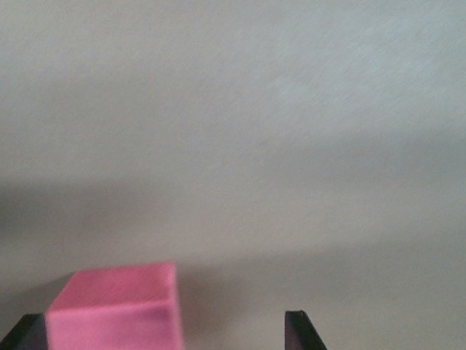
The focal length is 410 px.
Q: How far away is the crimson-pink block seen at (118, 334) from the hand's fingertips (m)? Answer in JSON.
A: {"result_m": 0.035}
